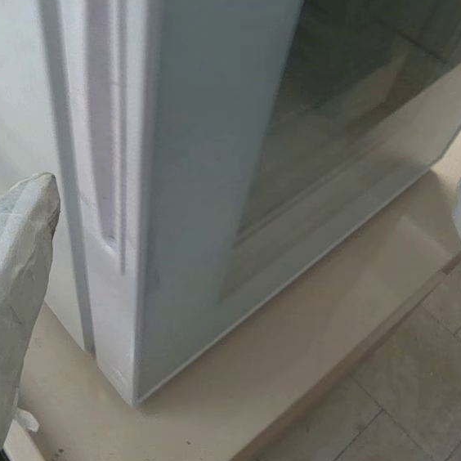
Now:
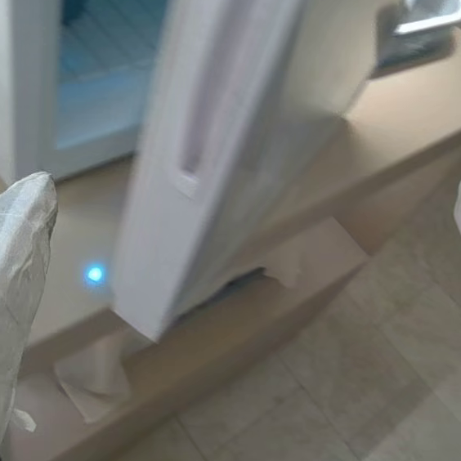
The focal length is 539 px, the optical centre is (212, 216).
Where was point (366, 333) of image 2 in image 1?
[444, 343]
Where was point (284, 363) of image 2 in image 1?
[362, 387]
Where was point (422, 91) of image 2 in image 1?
out of view
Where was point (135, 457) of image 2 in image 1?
out of view
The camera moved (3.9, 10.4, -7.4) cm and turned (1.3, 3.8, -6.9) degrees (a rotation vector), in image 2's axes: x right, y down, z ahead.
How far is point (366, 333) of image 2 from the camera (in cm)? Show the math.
Same point in image 1: (444, 343)
Lens distortion: small
Corrected for the turn = (444, 343) rotated by (-1.3, -3.8, 6.9) degrees = (387, 377)
Shift in y = 377 − 333 = 44 px
Pixels from centre = 377 − 216 = 161 px
Depth = (focal length × move down − pixels from centre × move ahead) ÷ shift = (539 × 10.4 − 161 × (-7.4)) ÷ 44 = (5605.6 − (-1191.4)) ÷ 44 = 6797 ÷ 44 = 154.5 cm
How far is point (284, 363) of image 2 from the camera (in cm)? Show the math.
Same point in image 1: (362, 387)
Lens distortion: small
Corrected for the turn = (362, 387) rotated by (-1.3, -3.8, 6.9) degrees = (303, 412)
Shift in y = 412 − 363 = 49 px
Pixels from centre = 412 − 216 = 196 px
Depth = (focal length × move down − pixels from centre × move ahead) ÷ shift = (539 × 10.4 − 196 × (-7.4)) ÷ 49 = (5605.6 − (-1450.4)) ÷ 49 = 7056 ÷ 49 = 144.0 cm
